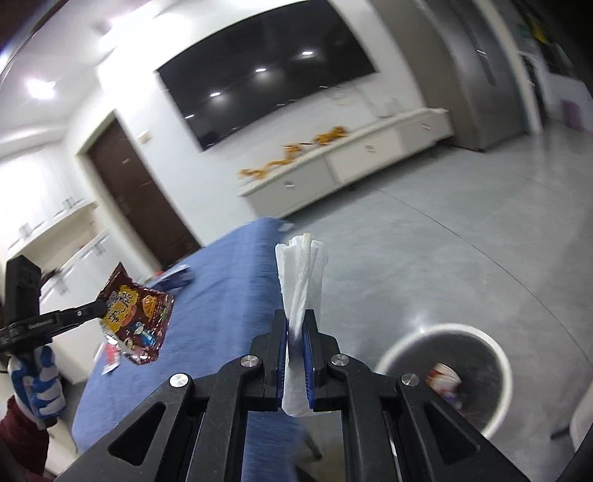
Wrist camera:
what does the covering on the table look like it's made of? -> Fabric, probably cloth
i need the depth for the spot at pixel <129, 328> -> 0.20 m
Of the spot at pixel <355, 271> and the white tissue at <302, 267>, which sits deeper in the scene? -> The spot at pixel <355, 271>
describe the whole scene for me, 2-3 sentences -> A tilted indoor view shows a black gripper in front holding something thin and white, with a round bin on the grey floor beyond it. On the left, a second black gripper near a gloved hand holds a colorful snack wrapper over a table with a blue cover. A large dark TV hangs on the white wall above a low cabinet, with a brown door to its left.
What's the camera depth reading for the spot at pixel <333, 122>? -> 1.57 m
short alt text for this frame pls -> Gripper view of a tilted living room
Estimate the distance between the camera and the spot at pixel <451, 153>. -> 1.42 m
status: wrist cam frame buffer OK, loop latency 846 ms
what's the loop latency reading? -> 846 ms
